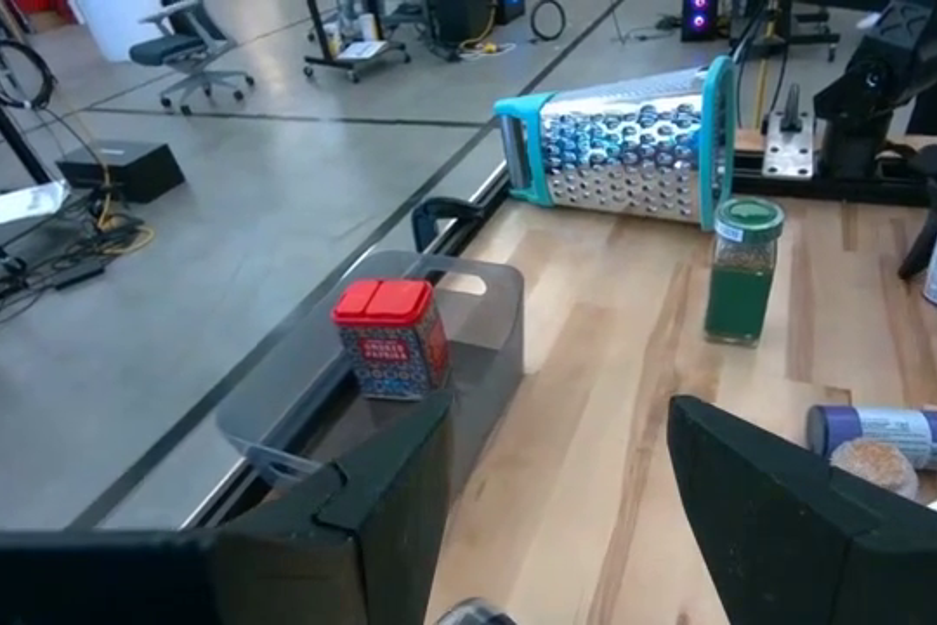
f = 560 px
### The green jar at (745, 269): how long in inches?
approximately 4.4in

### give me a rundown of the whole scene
A dark two-jaw gripper is over a light wood worktop holding a teal-trimmed grater, a green-lidded jar and a purple-ended container lying on its side. On the left, a see-through grey bin has a red-topped spice tin in it. Behind that is a grey workshop floor with an office chair, a black box and cables.

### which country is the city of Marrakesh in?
Marrakesh is in Morocco.

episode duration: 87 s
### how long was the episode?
87 seconds

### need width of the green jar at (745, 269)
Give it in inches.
approximately 1.6in

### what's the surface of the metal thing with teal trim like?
It's shiny metal covered in rows of holes, with bigger ones above smaller ones.

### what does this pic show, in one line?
A gripper's view of a wooden worktop with a grater, spice containers and a clear grey bin, in a workshop-type room.

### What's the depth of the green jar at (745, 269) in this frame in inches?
approximately 15.6in

